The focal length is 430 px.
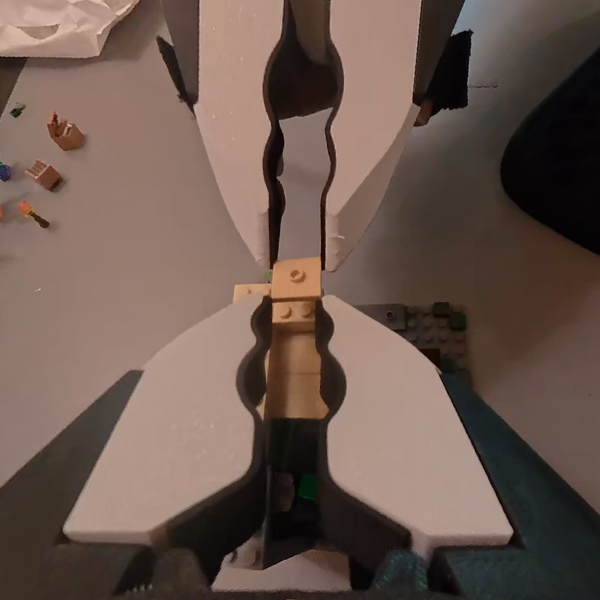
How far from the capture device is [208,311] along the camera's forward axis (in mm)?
278

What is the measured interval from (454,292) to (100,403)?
211 mm

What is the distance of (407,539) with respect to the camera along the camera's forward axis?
6.1 cm

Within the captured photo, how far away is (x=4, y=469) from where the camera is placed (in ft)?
0.843

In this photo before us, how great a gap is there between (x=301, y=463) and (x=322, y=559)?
3.41 inches

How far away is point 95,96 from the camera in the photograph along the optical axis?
1.324 ft

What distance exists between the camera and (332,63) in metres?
0.139

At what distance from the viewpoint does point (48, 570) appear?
55mm

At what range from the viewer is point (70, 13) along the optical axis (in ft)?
1.318

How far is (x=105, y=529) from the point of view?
0.060m

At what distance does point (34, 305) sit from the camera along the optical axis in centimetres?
31.0

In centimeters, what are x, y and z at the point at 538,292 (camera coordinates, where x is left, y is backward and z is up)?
(-13.1, -24.0, 0.3)

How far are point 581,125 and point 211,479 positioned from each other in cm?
29.2

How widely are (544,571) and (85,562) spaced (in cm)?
6.3

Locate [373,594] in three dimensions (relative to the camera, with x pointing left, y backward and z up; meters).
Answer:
(-0.009, -0.050, -0.036)

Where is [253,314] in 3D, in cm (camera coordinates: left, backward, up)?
(1.2, -11.3, -0.4)
